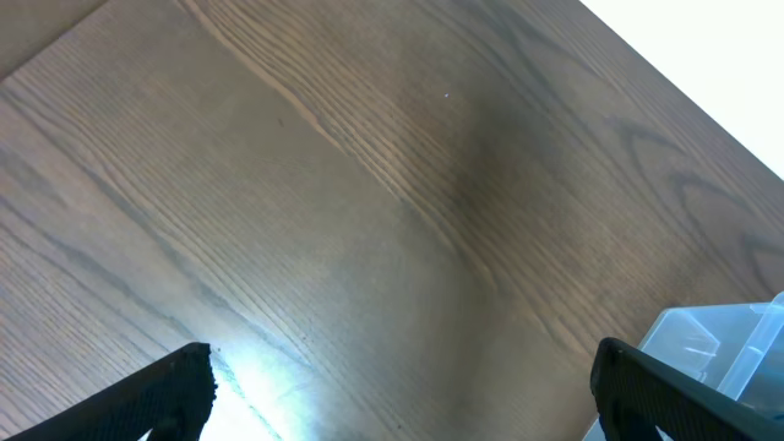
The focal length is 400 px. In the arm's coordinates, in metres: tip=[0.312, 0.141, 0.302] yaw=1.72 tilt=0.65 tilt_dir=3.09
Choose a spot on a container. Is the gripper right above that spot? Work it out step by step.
Container: pixel (719, 342)
Going straight down, the gripper lands at: (345, 309)
Error right in the image ≈ 0.338 m
Error up in the image ≈ -0.026 m
Image right, in the arm's axes = (cos(yaw), sin(yaw)) = (cos(1.72), sin(1.72)) = (-0.149, 0.989)
Image up, in the arm's axes = (-sin(yaw), cos(yaw)) = (-0.989, -0.149)
Move = error right * image right + error up * image up = 0.338 * (-0.149, 0.989) + (-0.026) * (-0.989, -0.149) = (-0.025, 0.338) m
Target = tip + move = (0.312, 0.141) + (-0.025, 0.338) = (0.287, 0.479) m
Distance to move = sqrt((-0.025)^2 + 0.338^2) = 0.339 m
Lined up (within 0.02 m)? 0.339 >= 0.02, so no
